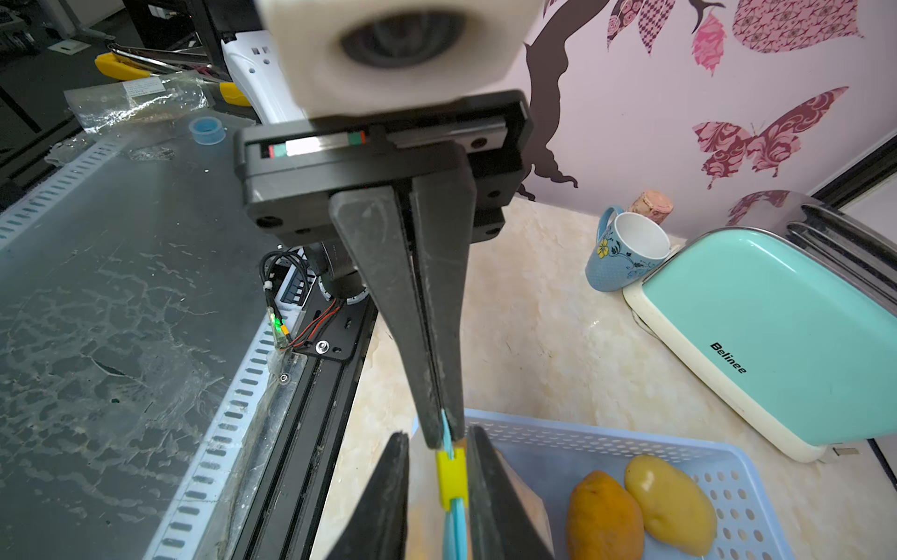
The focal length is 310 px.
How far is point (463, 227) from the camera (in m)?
0.102
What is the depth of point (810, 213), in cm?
37.3
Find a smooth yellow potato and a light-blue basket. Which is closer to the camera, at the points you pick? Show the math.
Smooth yellow potato: pixel (674, 502), depth ~ 30.6 cm
Light-blue basket: pixel (552, 451), depth ~ 35.7 cm
Compare the depths: 30.6 < 35.7
Answer: smooth yellow potato
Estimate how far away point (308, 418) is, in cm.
34.5
